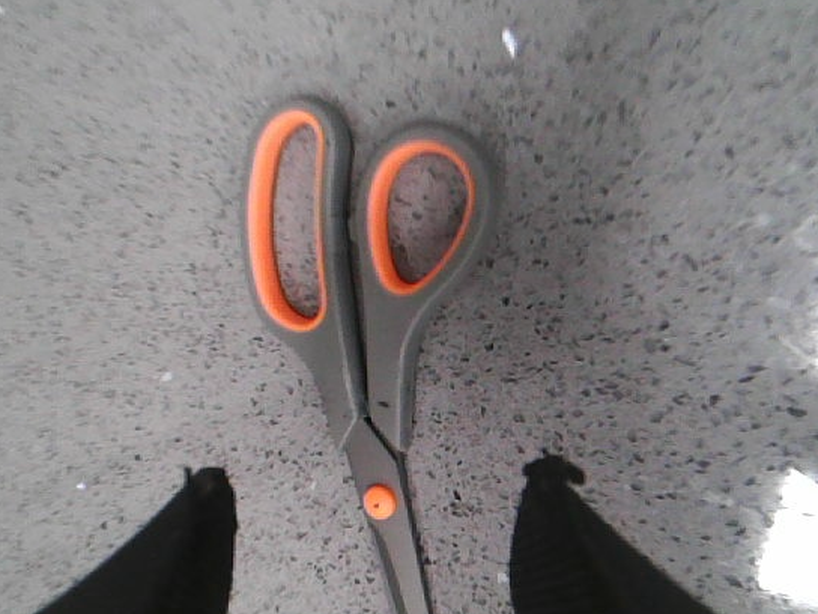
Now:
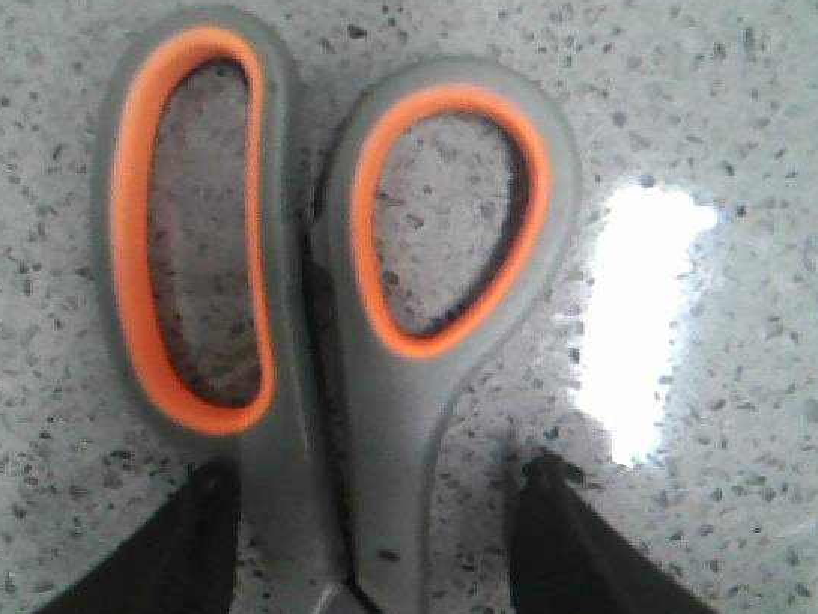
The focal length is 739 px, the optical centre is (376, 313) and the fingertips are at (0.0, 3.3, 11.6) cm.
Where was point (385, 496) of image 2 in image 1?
[385, 372]
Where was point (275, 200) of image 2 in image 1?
[328, 204]
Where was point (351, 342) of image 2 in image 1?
[366, 284]
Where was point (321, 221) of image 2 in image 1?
[354, 216]
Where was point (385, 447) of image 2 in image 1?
[384, 345]
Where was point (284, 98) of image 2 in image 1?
[336, 147]
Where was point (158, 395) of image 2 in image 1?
[270, 307]
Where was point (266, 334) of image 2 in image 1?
[323, 278]
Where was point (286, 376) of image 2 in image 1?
[332, 303]
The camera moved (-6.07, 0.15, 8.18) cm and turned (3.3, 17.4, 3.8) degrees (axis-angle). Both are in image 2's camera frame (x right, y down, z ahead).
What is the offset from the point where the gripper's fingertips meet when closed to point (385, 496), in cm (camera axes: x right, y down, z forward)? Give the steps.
In image 1: (385, 372)
Lens distortion: small
Corrected for the turn = (385, 372) rotated by (-3.3, -17.4, -3.8) degrees = (159, 426)
Shift in x = 159 - 385 = -226 px
Pixels from centre = 159 - 376 = -217 px
Depth = (focal length * move right - pixels from centre * move ahead) / shift = (739 * (-6.07) - (-217) * 8.18) / (-226) = (-4485.73 - (-1775.06)) / (-226) = -2710.67 / (-226) = 12.0 cm
Right of the camera = (x - centre x) * depth / focal length = (385 - 376) * 12.0 / 739 = 0.1 cm
Down from the camera = (y - centre y) * depth / focal length = (496 - 313) * 12.0 / 739 = 3.0 cm
From the fingertips = (right, down, depth) - fingertips = (0.1, 3.0, 12.0) - (0.0, 3.3, 11.6) = (0.1, -0.3, 0.4) cm
Would the fingertips close on that exact spot? yes
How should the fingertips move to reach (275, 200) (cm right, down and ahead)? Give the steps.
In image 1: (328, 204)
Lens distortion: small
Corrected for the turn = (328, 204) rotated by (-3.3, -17.4, -3.8) degrees = (86, 253)
Shift in x = 86 - 275 = -189 px
Pixels from centre = 86 - 376 = -290 px
Depth = (focal length * move right - pixels from centre * move ahead) / shift = (739 * (-6.07) - (-290) * 8.18) / (-189) = (-4485.73 - (-2372.2)) / (-189) = -2113.53 / (-189) = 11.2 cm
Right of the camera = (x - centre x) * depth / focal length = (275 - 376) * 11.2 / 739 = -1.5 cm
Down from the camera = (y - centre y) * depth / focal length = (200 - 313) * 11.2 / 739 = -1.7 cm
From the fingertips = (right, down, depth) - fingertips = (-1.5, -1.7, 11.2) - (0.0, 3.3, 11.6) = (-1.5, -5.0, -0.4) cm
Would the fingertips close on that exact spot? no
